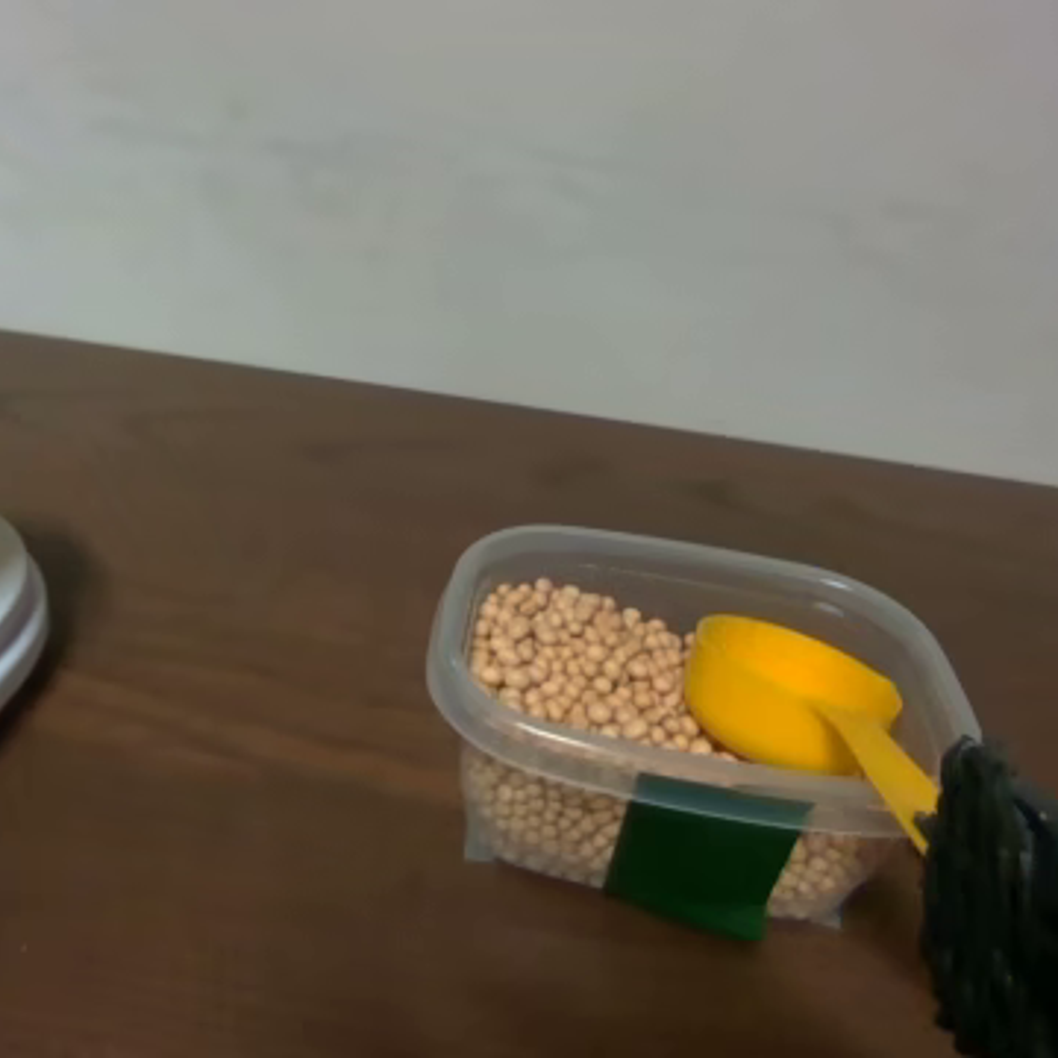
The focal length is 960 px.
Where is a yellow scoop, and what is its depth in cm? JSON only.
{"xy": [792, 703], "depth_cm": 27.0}
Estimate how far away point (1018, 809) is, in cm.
8.0
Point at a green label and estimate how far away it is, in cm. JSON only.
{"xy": [695, 868], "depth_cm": 27.2}
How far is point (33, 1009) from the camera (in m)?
0.252
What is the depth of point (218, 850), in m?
0.300
